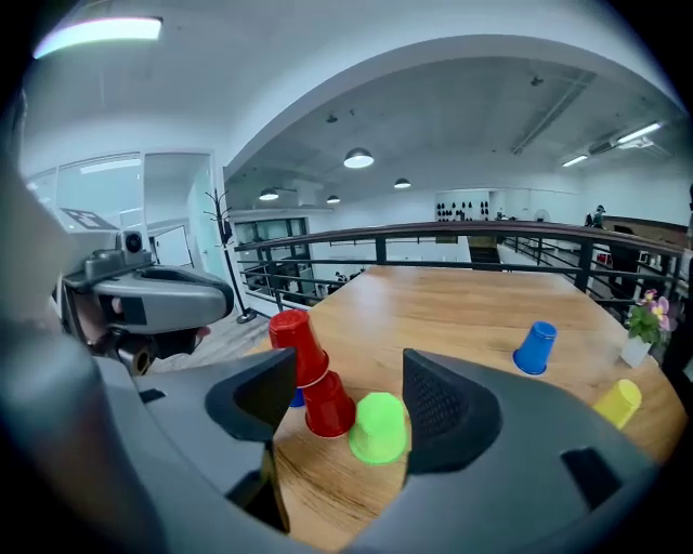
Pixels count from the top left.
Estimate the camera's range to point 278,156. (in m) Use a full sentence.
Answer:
The camera sees point 278,156 at a depth of 3.815 metres.
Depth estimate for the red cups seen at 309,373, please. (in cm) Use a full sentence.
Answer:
The distance from the camera to the red cups seen at 309,373 is 16.0 centimetres.
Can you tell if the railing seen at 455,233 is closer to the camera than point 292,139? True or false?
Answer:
True.
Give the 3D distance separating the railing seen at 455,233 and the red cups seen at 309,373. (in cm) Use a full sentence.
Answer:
The distance of the railing seen at 455,233 from the red cups seen at 309,373 is about 90.6 centimetres.
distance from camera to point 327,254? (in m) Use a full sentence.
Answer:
From where the picture was taken, point 327,254 is about 7.033 metres away.
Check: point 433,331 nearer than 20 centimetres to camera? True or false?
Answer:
False.
